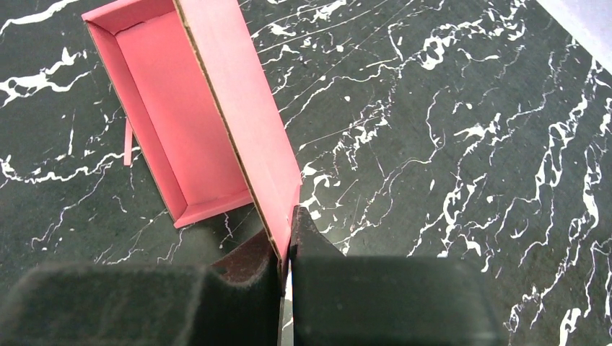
- Tell me which of pixel (562, 96) and pixel (53, 35) sits nearer to the lens.
- It looks like pixel (53, 35) is nearer.
- What's the depth to pixel (401, 218)?
- Somewhere near 9.8 inches.
- Give me the range from the camera to pixel (396, 253).
- 9.5 inches from the camera.
- Note to self: check how much farther pixel (573, 27) is from the camera than pixel (74, 313).
- Depth difference is 13.4 inches.
- Depth to pixel (555, 178), please.
- Approximately 11.9 inches.
- what is distance between pixel (401, 218) and pixel (74, 313)
- approx 9.5 inches
- Quick check: how far is pixel (555, 178) from pixel (562, 96)?
- Best guess: 4.0 inches.
- Measure the straight-line distance from pixel (53, 35) to pixel (573, 27).
- That's roughly 20.7 inches.
